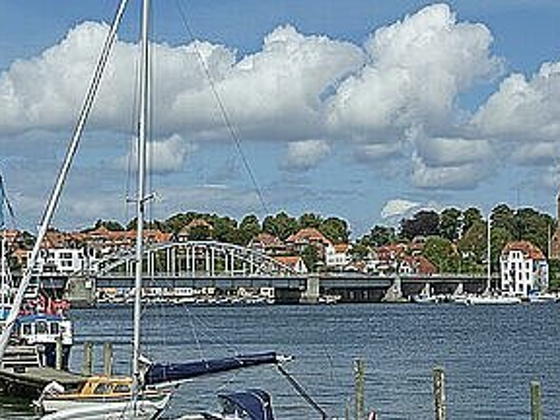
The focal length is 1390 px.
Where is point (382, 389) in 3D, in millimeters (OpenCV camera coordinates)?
(5184, 9138, 70347)

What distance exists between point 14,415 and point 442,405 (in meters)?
21.7

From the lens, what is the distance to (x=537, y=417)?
1375 inches

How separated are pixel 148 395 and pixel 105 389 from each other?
6684mm

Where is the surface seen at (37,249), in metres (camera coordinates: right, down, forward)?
(-7.58, 1.25, 43.19)

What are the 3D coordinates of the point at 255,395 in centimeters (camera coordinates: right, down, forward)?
(-64, 492, 3658)

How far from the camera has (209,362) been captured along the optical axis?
40.6 m

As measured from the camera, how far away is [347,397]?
6684cm

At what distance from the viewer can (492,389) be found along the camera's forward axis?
6991 centimetres

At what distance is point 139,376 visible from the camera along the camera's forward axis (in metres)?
36.8

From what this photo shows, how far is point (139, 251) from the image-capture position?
121 feet

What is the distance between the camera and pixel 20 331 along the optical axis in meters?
71.7

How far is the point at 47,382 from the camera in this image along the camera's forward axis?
5765 cm

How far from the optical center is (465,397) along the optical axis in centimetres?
6547

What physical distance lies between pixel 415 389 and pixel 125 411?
3698 centimetres
